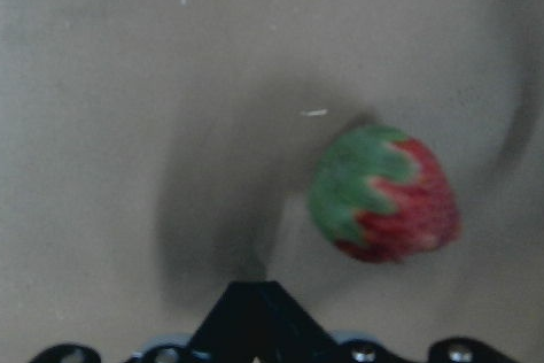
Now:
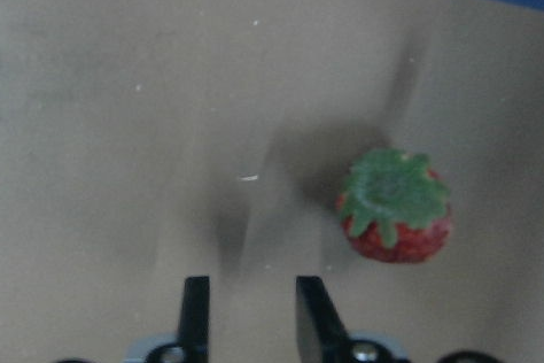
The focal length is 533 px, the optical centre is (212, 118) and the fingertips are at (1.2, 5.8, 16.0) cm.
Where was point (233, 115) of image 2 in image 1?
[297, 35]
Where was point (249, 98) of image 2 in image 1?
[317, 12]
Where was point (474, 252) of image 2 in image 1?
out of view
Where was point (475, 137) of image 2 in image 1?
out of view
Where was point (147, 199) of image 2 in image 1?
[193, 137]
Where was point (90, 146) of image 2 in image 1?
[127, 74]
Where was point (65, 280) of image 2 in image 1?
[104, 233]
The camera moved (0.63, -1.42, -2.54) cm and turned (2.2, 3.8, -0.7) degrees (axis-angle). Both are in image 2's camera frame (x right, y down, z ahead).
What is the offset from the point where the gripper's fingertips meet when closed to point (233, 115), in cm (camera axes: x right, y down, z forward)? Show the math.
Match in image 1: (297, 35)
Lens distortion: small
Without the rotation = (297, 35) rotated by (-2.2, -3.8, 0.7) degrees = (262, 57)
Parallax in y = 57 - 115 = -58 px
Pixels from centre = 57 - 118 = -61 px
Depth = (focal length × move down - pixels from centre × move ahead) / parallax = (533 × (-1.42) - (-61) × (-2.54)) / (-58) = (-756.86 - 154.94) / (-58) = -911.8 / (-58) = 15.7 cm
Right of the camera = (x - centre x) × depth / focal length = (233 - 212) × 15.7 / 533 = 0.6 cm
Down from the camera = (y - centre y) × depth / focal length = (115 - 118) × 15.7 / 533 = -0.1 cm
Offset = (right, down, depth) - fingertips = (0.6, -0.1, 15.7) - (1.2, 5.8, 16.0) = (-0.6, -5.9, -0.3) cm
Between the fingers? no
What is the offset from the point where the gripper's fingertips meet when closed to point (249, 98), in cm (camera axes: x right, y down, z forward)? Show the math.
Match in image 1: (317, 12)
Lens distortion: small
Without the rotation = (317, 12) rotated by (-2.2, -3.8, 0.7) degrees = (281, 35)
Parallax in y = 35 - 98 = -63 px
Pixels from centre = 35 - 118 = -83 px
Depth = (focal length × move down - pixels from centre × move ahead) / parallax = (533 × (-1.42) - (-83) × (-2.54)) / (-63) = (-756.86 - 210.82) / (-63) = -967.68 / (-63) = 15.4 cm
Right of the camera = (x - centre x) × depth / focal length = (249 - 212) × 15.4 / 533 = 1.1 cm
Down from the camera = (y - centre y) × depth / focal length = (98 - 118) × 15.4 / 533 = -0.6 cm
Offset = (right, down, depth) - fingertips = (1.1, -0.6, 15.4) - (1.2, 5.8, 16.0) = (-0.1, -6.4, -0.6) cm
Between the fingers? no
